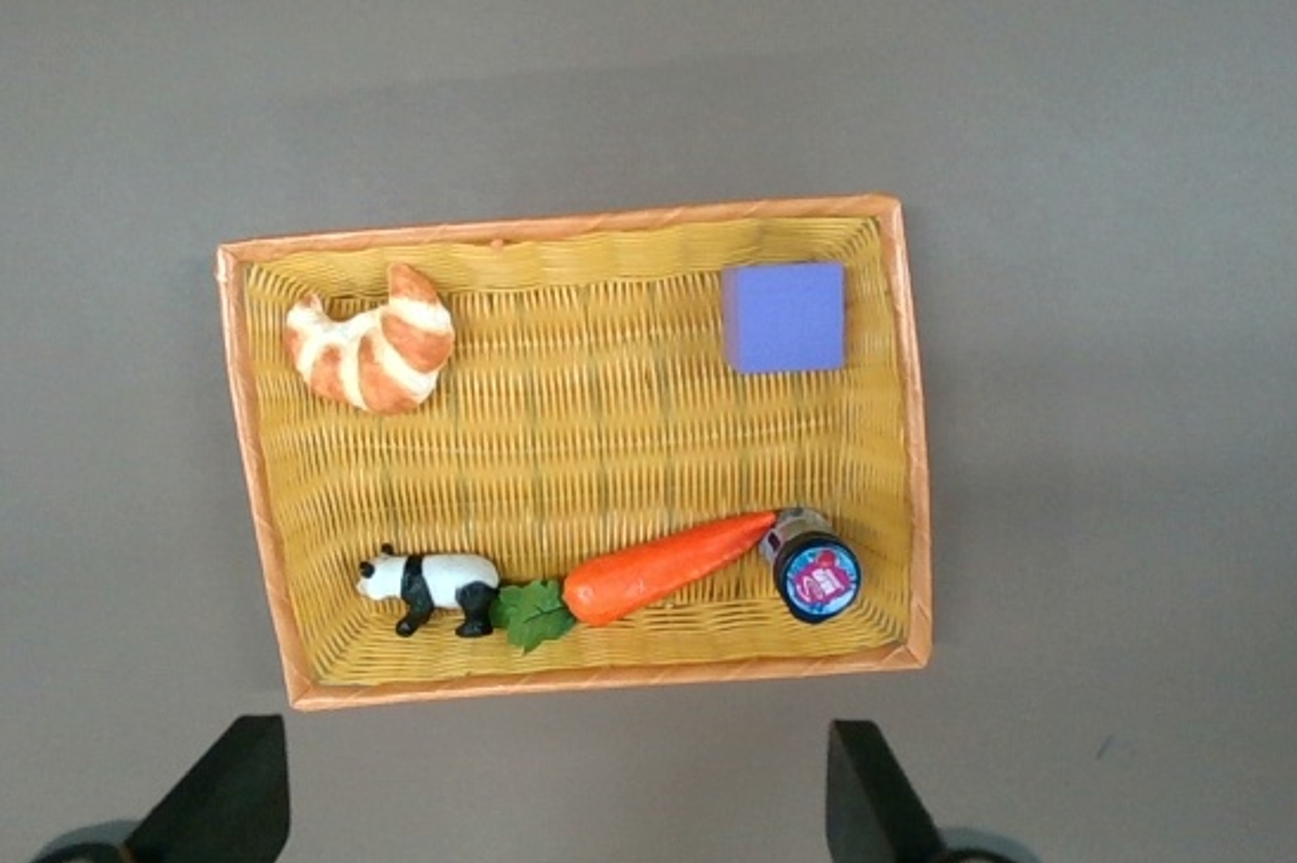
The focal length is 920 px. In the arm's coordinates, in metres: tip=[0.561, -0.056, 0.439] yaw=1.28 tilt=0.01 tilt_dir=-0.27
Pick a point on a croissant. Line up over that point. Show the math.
Croissant: at (378, 359)
Spot straight below the gripper: (599, 455)
Offset right in the picture ≈ -0.129 m
Offset up in the picture ≈ 0.068 m
Picture right, in the arm's axes = (cos(yaw), sin(yaw)) = (cos(1.28), sin(1.28)) = (0.287, 0.958)
Picture up, in the arm's axes = (-sin(yaw), cos(yaw)) = (-0.958, 0.287)
Move = offset right × picture right + offset up × picture up = -0.129 × (0.287, 0.958) + 0.068 × (-0.958, 0.287) = (-0.102, -0.104) m
New position = tip + move = (0.561, -0.056) + (-0.102, -0.104) = (0.459, -0.160) m
Distance to move = √((-0.102)² + (-0.104)²) = 0.146 m
Lined up already (within 0.02 m)? 0.146 ≥ 0.02, so no
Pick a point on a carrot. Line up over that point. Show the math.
Carrot: at (636, 577)
Spot straight below the gripper: (599, 455)
Offset right in the picture ≈ 0.022 m
Offset up in the picture ≈ -0.074 m
Picture right, in the arm's axes = (cos(yaw), sin(yaw)) = (cos(1.28), sin(1.28)) = (0.287, 0.958)
Picture up, in the arm's axes = (-sin(yaw), cos(yaw)) = (-0.958, 0.287)
Move = offset right × picture right + offset up × picture up = 0.022 × (0.287, 0.958) + (-0.074) × (-0.958, 0.287) = (0.077, 0.000) m
New position = tip + move = (0.561, -0.056) + (0.077, 0.000) = (0.638, -0.056) m
Distance to move = √(0.077² + 0.000²) = 0.077 m
Lined up already (within 0.02 m)? 0.077 ≥ 0.02, so no
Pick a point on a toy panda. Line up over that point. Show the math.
Toy panda: at (425, 582)
Spot straight below the gripper: (599, 455)
Offset right in the picture ≈ -0.112 m
Offset up in the picture ≈ -0.074 m
Picture right, in the arm's axes = (cos(yaw), sin(yaw)) = (cos(1.28), sin(1.28)) = (0.287, 0.958)
Picture up, in the arm's axes = (-sin(yaw), cos(yaw)) = (-0.958, 0.287)
Move = offset right × picture right + offset up × picture up = -0.112 × (0.287, 0.958) + (-0.074) × (-0.958, 0.287) = (0.039, -0.129) m
New position = tip + move = (0.561, -0.056) + (0.039, -0.129) = (0.600, -0.185) m
Distance to move = √(0.039² + (-0.129)²) = 0.135 m
Lined up already (within 0.02 m)? 0.135 ≥ 0.02, so no
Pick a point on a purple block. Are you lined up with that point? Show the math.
Purple block: at (783, 309)
Spot straight below the gripper: (599, 455)
Offset right in the picture ≈ 0.108 m
Offset up in the picture ≈ 0.091 m
Picture right, in the arm's axes = (cos(yaw), sin(yaw)) = (cos(1.28), sin(1.28)) = (0.287, 0.958)
Picture up, in the arm's axes = (-sin(yaw), cos(yaw)) = (-0.958, 0.287)
Move = offset right × picture right + offset up × picture up = 0.108 × (0.287, 0.958) + 0.091 × (-0.958, 0.287) = (-0.056, 0.130) m
New position = tip + move = (0.561, -0.056) + (-0.056, 0.130) = (0.505, 0.074) m
Distance to move = √((-0.056)² + 0.130²) = 0.142 m
Lined up (within 0.02 m)? 0.142 ≥ 0.02, so no
